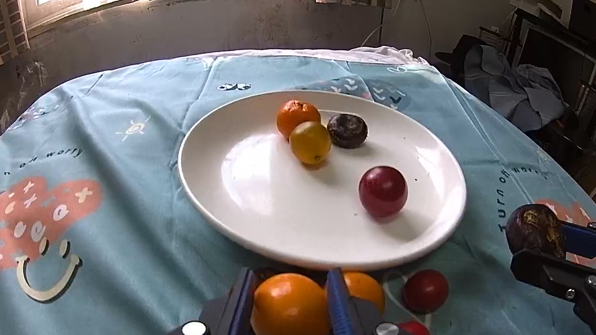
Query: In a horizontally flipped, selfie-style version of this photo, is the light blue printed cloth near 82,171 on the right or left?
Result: Right
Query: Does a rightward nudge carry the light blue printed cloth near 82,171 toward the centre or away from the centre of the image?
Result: Toward the centre
